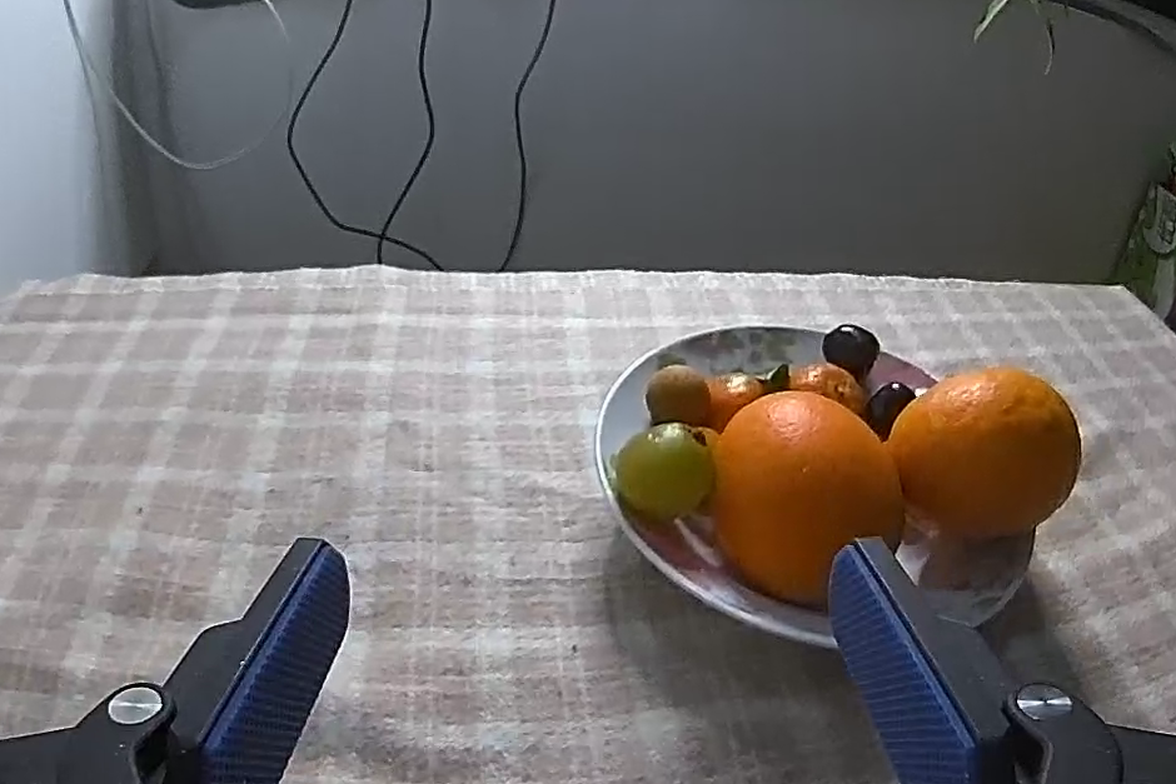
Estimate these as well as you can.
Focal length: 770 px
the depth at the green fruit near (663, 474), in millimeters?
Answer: 253 millimeters.
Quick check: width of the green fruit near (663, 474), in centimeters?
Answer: 3.5 centimeters.
